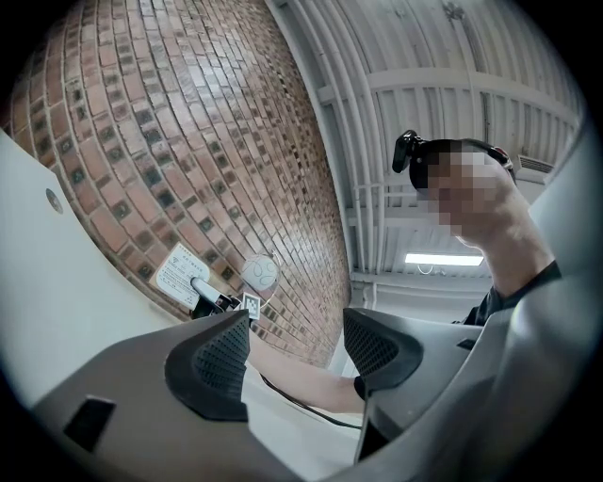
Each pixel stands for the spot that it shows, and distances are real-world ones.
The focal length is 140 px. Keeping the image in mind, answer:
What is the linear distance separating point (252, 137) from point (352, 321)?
2.484 feet

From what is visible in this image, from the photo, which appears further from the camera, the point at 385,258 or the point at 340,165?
the point at 385,258

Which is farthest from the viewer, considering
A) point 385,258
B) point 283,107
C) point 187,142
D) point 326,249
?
point 385,258

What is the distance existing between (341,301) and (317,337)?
3.049 ft

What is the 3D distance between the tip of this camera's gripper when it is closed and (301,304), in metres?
1.05

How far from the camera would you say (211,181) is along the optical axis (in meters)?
0.44

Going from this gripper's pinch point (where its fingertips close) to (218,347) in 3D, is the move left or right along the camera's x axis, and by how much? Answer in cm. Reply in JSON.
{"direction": "left", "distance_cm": 4.7}

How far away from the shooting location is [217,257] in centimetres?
48.1

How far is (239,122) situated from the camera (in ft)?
1.62

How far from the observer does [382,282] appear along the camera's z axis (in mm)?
2366

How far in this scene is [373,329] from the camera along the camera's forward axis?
61 mm

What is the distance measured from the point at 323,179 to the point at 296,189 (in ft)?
1.71

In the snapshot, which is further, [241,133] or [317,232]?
[317,232]

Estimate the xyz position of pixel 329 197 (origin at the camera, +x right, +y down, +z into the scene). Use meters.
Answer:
(0.307, -0.432, 1.433)

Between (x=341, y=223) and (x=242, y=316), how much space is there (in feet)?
6.23

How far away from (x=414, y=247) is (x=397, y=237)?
395 mm

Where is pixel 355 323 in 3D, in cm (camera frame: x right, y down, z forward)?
(3.4, 5.1, 7.5)

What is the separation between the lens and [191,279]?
283 mm

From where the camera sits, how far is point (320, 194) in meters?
1.24

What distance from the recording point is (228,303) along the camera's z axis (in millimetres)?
311

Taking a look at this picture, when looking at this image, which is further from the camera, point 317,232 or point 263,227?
point 317,232

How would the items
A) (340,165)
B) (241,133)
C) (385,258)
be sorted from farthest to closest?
(385,258) > (340,165) > (241,133)

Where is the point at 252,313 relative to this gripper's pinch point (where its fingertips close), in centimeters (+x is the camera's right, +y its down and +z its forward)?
(-13.0, 14.4, 22.6)

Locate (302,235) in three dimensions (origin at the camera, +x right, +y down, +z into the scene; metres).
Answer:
(0.022, -0.020, 1.009)

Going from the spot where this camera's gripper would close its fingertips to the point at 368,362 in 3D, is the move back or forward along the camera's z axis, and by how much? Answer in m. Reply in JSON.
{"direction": "back", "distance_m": 0.050}

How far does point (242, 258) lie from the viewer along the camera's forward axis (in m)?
0.58

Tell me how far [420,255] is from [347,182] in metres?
1.49
